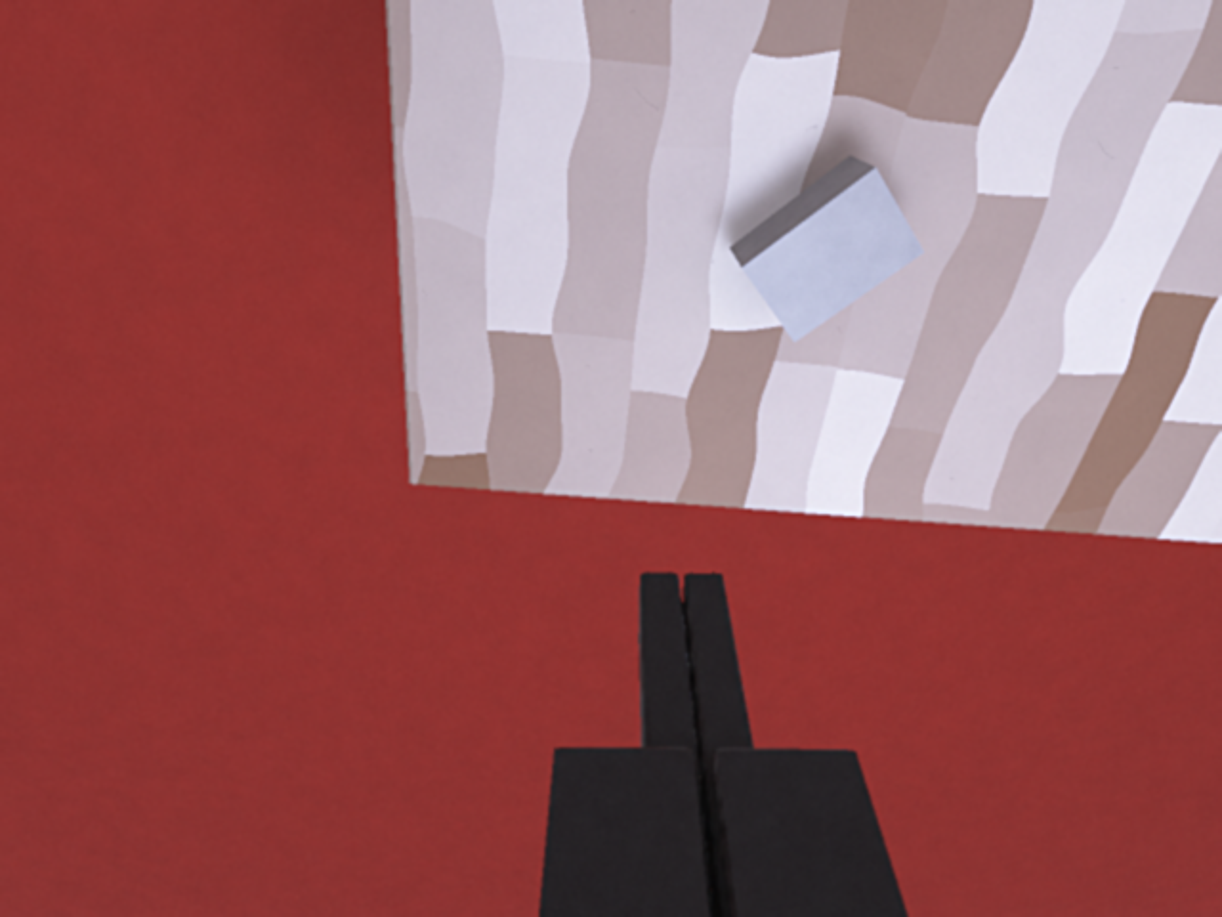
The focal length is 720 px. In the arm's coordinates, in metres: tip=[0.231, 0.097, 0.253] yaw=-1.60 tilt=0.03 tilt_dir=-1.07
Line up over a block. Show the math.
Block: pixel (827, 247)
Going straight down, the gripper lands at: (621, 201)
Offset right in the picture ~ 0.110 m
Offset up in the picture ~ -0.017 m
Picture right, in the arm's axes = (cos(yaw), sin(yaw)) = (cos(-1.60), sin(-1.60)) = (-0.029, -1.000)
Picture up, in the arm's axes = (-sin(yaw), cos(yaw)) = (1.000, -0.029)
Move = offset right * picture right + offset up * picture up = 0.110 * (-0.029, -1.000) + (-0.017) * (1.000, -0.029) = (-0.020, -0.110) m
Goal = tip + move = (0.231, 0.097) + (-0.020, -0.110) = (0.211, -0.013) m
Length of the move = sqrt((-0.020)**2 + (-0.110)**2) = 0.112 m
Already lined up (within 0.02 m)? 0.112 >= 0.02, so no
